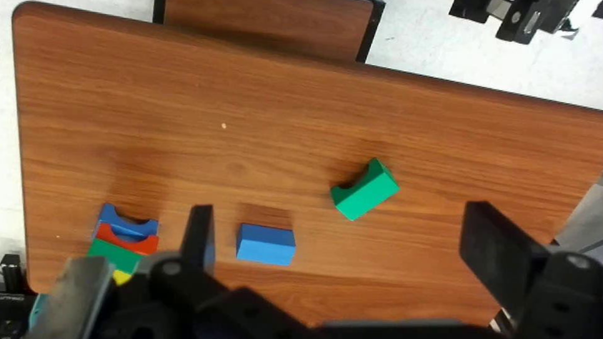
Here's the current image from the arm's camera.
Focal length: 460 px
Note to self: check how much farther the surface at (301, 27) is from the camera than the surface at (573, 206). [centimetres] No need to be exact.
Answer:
47
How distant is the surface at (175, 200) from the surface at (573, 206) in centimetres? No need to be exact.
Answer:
45
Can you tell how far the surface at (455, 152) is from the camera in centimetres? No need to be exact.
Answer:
48
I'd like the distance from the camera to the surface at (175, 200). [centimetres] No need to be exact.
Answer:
48
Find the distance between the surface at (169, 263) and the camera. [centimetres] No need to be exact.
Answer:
11
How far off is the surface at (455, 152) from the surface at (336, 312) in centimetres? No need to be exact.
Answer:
27
